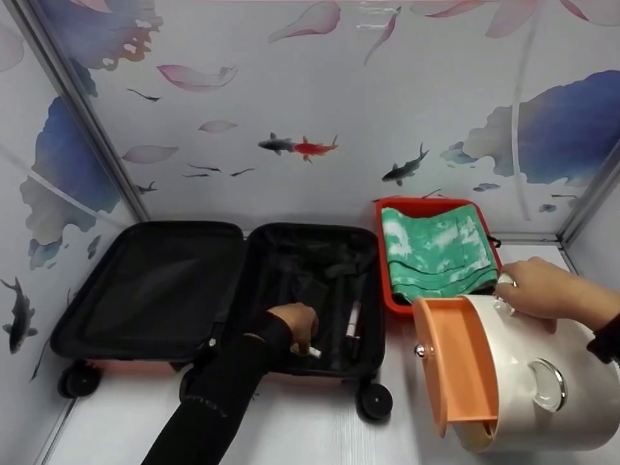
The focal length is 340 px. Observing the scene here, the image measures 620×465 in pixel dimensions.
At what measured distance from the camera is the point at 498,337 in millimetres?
479

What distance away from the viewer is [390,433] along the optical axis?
2.065ft

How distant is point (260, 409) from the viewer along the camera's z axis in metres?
0.66

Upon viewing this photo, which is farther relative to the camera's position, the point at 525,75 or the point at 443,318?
the point at 525,75

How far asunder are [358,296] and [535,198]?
1.779 feet

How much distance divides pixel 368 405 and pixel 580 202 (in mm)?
761

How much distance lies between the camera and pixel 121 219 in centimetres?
91.4

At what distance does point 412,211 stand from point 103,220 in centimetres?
78.0

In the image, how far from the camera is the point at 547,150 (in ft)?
2.58

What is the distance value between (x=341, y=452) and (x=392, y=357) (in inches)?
8.27

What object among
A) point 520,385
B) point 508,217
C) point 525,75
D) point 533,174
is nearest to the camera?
point 520,385

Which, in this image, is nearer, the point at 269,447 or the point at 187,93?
the point at 269,447

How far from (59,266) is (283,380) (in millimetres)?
531

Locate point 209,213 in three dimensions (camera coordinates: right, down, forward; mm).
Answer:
(-290, -55, 1007)

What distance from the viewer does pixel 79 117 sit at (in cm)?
75.4

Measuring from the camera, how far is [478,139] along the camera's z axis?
0.78 metres

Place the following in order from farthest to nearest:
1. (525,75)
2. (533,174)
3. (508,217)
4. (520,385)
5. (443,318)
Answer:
1. (508,217)
2. (533,174)
3. (525,75)
4. (443,318)
5. (520,385)

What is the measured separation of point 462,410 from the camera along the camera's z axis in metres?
0.48

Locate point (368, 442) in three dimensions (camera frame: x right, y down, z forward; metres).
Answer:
(0.107, 0.382, 0.622)

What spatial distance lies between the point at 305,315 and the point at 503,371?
0.33 m

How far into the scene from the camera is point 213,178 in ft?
3.02

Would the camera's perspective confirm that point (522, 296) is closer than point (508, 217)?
Yes

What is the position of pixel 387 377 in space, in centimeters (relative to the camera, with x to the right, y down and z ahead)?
(16.1, 29.9, 70.3)
